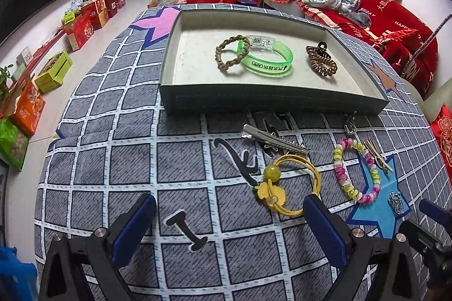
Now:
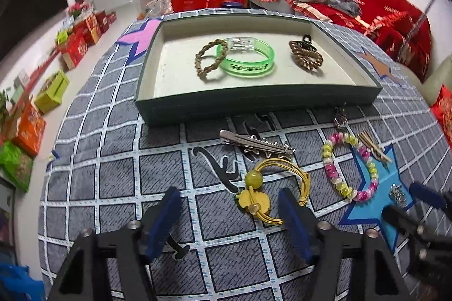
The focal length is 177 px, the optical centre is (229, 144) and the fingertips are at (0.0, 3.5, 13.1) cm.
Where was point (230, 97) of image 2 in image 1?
[251, 93]
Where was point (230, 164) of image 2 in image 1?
[250, 159]
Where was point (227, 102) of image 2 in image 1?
[248, 98]
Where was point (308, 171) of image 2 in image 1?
[320, 171]
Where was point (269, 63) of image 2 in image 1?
[288, 65]
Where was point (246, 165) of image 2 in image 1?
[265, 160]
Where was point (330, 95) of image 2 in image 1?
[342, 102]
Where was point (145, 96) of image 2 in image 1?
[167, 81]
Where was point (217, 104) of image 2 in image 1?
[241, 99]
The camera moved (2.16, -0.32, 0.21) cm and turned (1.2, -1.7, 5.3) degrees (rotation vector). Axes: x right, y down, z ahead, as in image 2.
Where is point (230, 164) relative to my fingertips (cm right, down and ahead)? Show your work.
Same point in image 1: (250, 159)
Lens distortion: small
With the camera's turn undone = (250, 159) rotated by (-1.2, 1.7, -5.3) degrees = (257, 161)
Parallax in x = 257 - 230 = 27 px
Pixels from centre = 257 - 229 = 28 px
Depth = (focal length * move right - pixels from centre * move ahead) / parallax = (177 * 2.16 - 28 * 0.21) / 27 = (382.32 - 5.88) / 27 = 376.44 / 27 = 13.9 cm
Right of the camera = (x - centre x) * depth / focal length = (230 - 229) * 13.9 / 177 = 0.1 cm
Down from the camera = (y - centre y) * depth / focal length = (164 - 144) * 13.9 / 177 = 1.6 cm
Offset = (right, down, depth) - fingertips = (0.1, 1.6, 13.9) - (0.0, 3.5, 13.1) = (0.1, -1.9, 0.8) cm
If I closed now, would that point be between the fingertips? maybe
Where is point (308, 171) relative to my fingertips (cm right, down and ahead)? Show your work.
Same point in image 1: (320, 171)
Lens distortion: too large to triangulate
Depth by eye: about 13.7 cm
Right of the camera: about 6.6 cm
Down from the camera: about 2.2 cm
Offset = (right, down, depth) - fingertips = (6.6, 2.2, 13.7) - (0.0, 3.5, 13.1) = (6.6, -1.3, 0.6) cm
If I closed now, would that point be between the fingertips? no
